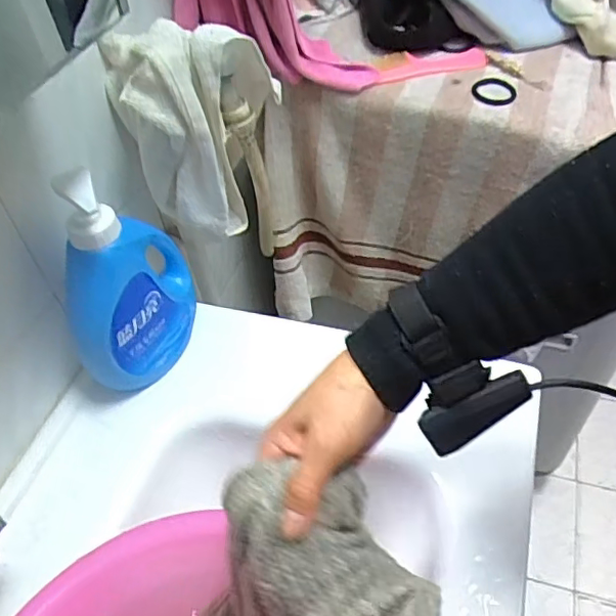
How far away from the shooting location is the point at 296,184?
841 millimetres

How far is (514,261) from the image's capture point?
1.102 feet

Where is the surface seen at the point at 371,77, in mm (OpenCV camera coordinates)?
(80, -290, 732)

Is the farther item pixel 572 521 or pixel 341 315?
pixel 572 521

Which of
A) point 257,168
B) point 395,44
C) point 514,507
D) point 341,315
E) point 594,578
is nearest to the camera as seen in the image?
point 514,507

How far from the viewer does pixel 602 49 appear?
82.1 centimetres

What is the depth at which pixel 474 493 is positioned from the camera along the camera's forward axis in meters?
0.528

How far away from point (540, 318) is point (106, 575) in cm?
40.2

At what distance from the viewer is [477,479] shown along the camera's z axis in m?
0.531

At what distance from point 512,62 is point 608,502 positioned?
1010 mm

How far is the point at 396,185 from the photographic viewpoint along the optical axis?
2.615 feet

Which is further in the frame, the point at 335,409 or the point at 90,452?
the point at 90,452

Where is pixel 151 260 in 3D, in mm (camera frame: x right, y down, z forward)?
(-175, -53, 651)

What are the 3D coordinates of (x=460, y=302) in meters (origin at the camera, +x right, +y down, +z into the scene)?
(0.092, -0.003, 0.349)

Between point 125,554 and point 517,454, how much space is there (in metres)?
0.355

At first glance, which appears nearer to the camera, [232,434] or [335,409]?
[335,409]

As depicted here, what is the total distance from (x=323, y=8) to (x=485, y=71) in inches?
9.76

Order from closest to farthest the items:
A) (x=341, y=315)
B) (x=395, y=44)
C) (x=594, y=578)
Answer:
(x=395, y=44) < (x=341, y=315) < (x=594, y=578)

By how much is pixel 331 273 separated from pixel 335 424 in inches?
25.56

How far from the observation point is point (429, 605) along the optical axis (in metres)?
0.377

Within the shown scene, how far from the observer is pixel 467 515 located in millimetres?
524

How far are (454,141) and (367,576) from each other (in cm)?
54.7

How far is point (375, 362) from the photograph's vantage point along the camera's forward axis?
0.359 m
